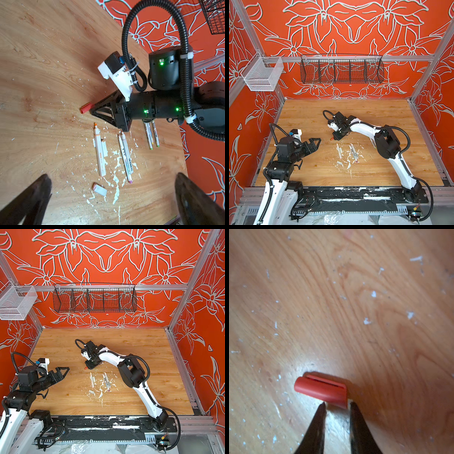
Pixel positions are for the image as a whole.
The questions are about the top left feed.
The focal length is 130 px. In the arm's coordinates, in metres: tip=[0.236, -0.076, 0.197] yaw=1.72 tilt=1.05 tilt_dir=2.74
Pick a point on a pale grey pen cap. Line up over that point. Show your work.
Pale grey pen cap: at (100, 189)
Spot straight below the gripper: (36, 170)
Offset right in the picture ~ 0.139 m
Offset up in the picture ~ -0.045 m
Picture right, in the arm's axes = (cos(yaw), sin(yaw)) = (cos(1.72), sin(1.72)) = (-0.149, 0.989)
Picture up, in the arm's axes = (-sin(yaw), cos(yaw)) = (-0.989, -0.149)
Move = offset right * picture right + offset up * picture up = 0.139 * (-0.149, 0.989) + (-0.045) * (-0.989, -0.149) = (0.024, 0.144) m
New position = tip + move = (0.236, -0.076) + (0.024, 0.144) = (0.260, 0.068) m
Distance to move = sqrt(0.024**2 + 0.144**2) = 0.146 m
Lined up to begin with (within 0.02 m)? 0.146 >= 0.02, so no
